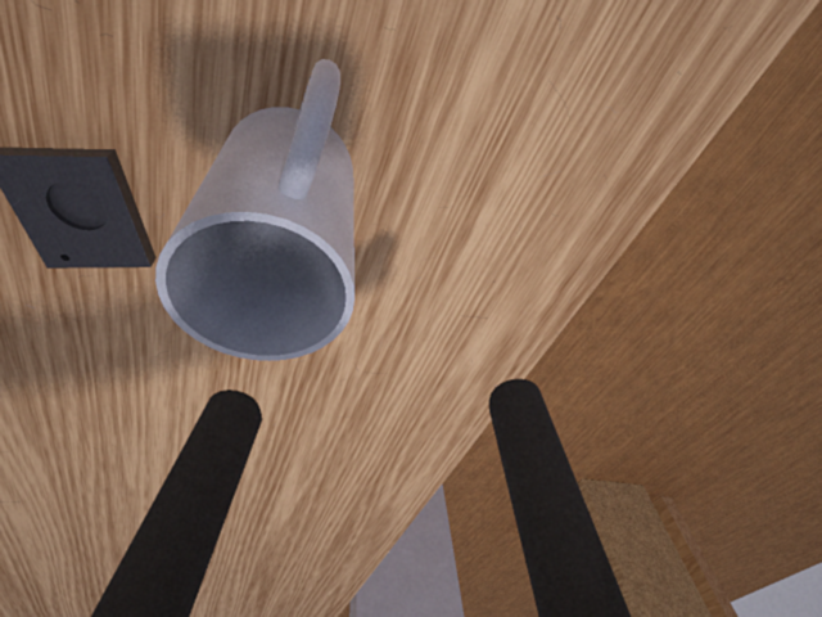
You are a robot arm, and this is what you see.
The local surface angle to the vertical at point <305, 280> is 0 degrees.
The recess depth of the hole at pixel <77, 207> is 0.004 metres.
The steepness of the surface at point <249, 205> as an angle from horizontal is 90 degrees.
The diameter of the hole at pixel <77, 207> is 0.027 metres.
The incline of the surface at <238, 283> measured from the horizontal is 90 degrees.
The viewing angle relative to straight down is 41 degrees.
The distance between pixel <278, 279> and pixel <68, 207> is 0.119 metres.
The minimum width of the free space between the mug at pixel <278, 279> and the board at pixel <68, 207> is 0.049 metres.
